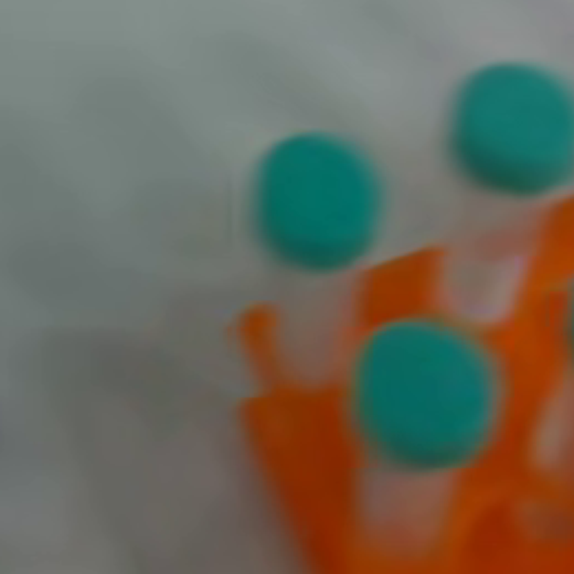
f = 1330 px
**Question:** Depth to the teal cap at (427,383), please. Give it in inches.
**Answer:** about 7.9in

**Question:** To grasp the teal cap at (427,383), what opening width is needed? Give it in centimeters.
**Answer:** about 2.1cm

